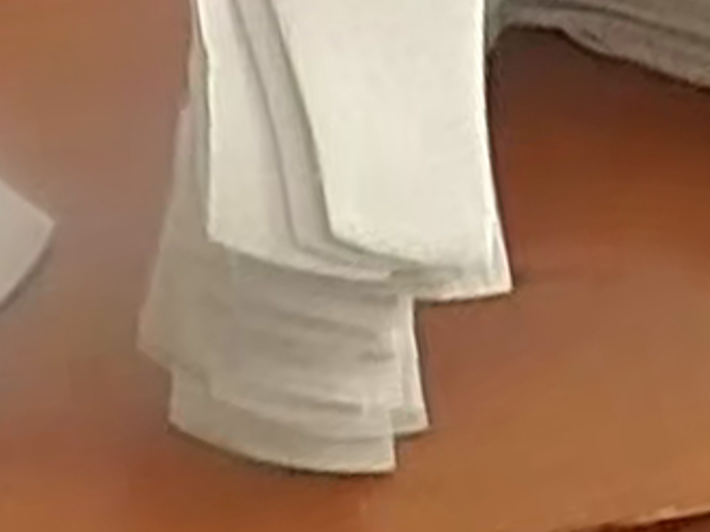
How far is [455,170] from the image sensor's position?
0.390 meters

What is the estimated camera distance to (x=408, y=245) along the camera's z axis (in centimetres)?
38.0

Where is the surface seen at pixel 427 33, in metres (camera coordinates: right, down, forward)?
(0.017, -0.054, 0.406)

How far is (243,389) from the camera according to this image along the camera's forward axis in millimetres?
413

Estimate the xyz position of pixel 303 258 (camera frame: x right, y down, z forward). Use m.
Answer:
(-0.011, -0.002, 0.373)

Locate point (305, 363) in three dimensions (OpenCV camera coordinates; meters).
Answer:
(-0.012, 0.023, 0.411)

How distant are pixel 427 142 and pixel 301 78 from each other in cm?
3.2

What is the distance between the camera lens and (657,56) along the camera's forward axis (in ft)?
1.827

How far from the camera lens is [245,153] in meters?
0.377

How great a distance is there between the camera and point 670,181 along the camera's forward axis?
553mm

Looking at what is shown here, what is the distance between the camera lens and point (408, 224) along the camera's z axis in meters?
0.380

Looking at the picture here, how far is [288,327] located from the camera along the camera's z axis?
40.1 centimetres

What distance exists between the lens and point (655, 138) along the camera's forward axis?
55.8cm
